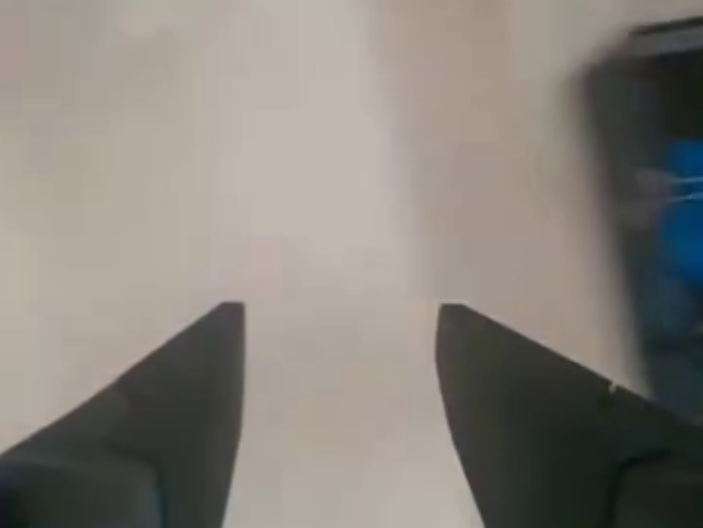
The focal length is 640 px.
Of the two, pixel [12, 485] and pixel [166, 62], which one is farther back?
pixel [166, 62]
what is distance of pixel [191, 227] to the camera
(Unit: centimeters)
22.8
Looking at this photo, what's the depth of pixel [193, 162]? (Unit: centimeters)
23.1
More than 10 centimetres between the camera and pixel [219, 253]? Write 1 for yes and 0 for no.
1
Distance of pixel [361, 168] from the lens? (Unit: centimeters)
23.4
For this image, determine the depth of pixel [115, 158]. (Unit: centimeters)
23.0
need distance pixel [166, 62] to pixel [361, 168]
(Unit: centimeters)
8.4
